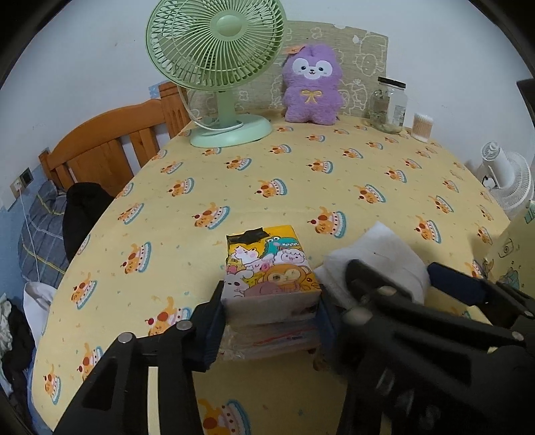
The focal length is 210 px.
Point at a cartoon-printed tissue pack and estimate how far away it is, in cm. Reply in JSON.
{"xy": [272, 284], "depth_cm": 10.2}
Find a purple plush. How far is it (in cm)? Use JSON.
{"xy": [313, 71], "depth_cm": 34.3}
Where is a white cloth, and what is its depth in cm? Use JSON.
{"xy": [380, 248], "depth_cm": 12.5}
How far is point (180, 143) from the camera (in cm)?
37.5
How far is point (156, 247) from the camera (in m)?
0.18
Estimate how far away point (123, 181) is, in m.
0.65
